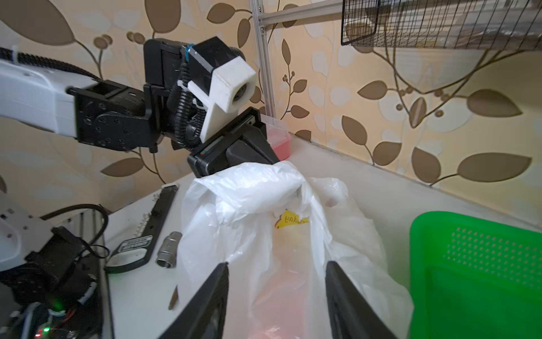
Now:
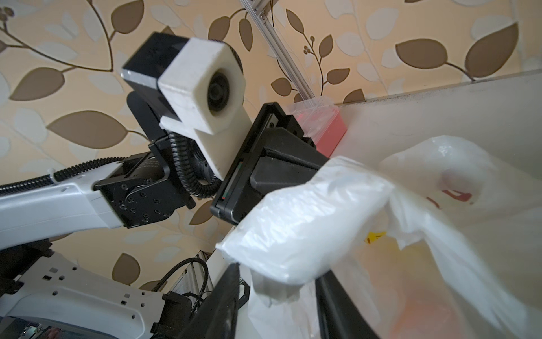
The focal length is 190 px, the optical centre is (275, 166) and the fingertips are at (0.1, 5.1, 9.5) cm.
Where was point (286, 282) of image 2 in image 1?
[237, 210]
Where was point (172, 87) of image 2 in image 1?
[221, 78]
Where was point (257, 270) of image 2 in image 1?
[224, 199]
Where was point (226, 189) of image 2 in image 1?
[206, 149]
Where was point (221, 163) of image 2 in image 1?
[210, 131]
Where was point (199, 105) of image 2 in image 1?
[231, 95]
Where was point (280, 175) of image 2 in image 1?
[247, 156]
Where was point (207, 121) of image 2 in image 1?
[228, 105]
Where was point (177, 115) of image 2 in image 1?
[208, 91]
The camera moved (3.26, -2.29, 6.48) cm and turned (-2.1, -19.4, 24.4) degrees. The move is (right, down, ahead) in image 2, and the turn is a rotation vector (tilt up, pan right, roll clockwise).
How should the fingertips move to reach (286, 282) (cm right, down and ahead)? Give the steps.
In image 1: (237, 210)
Lens distortion: small
Corrected for the turn = (237, 210) rotated by (2.1, 19.4, -24.4) degrees = (320, 201)
Shift in y = 201 - 282 = -81 px
Pixels from centre = 201 - 166 = 35 px
Depth = (focal length * move down - pixels from centre * move ahead) / shift = (190 * (-2.29) - 35 * 6.48) / (-81) = (-435.1 - 226.8) / (-81) = -661.9 / (-81) = 8.2 cm
Right of the camera: about 0.5 cm
Down from the camera: about 4.7 cm
Offset = (right, down, depth) - fingertips = (0.5, 4.7, 8.2) - (0.1, 5.1, 9.5) = (0.4, -0.4, -1.3) cm
Would closing now pinch that exact spot? yes
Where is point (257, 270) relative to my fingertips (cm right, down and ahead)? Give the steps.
In image 1: (224, 199)
Lens distortion: small
Corrected for the turn = (224, 199) rotated by (2.1, 19.4, -24.4) degrees = (304, 196)
Shift in y = 196 - 270 = -74 px
Pixels from centre = 196 - 166 = 30 px
Depth = (focal length * move down - pixels from centre * move ahead) / shift = (190 * (-2.29) - 30 * 6.48) / (-74) = (-435.1 - 194.4) / (-74) = -629.5 / (-74) = 8.5 cm
Right of the camera: about -0.8 cm
Down from the camera: about 4.3 cm
Offset = (right, down, depth) - fingertips = (-0.8, 4.3, 8.5) - (0.1, 5.1, 9.5) = (-0.9, -0.8, -1.0) cm
Would closing now pinch that exact spot? maybe
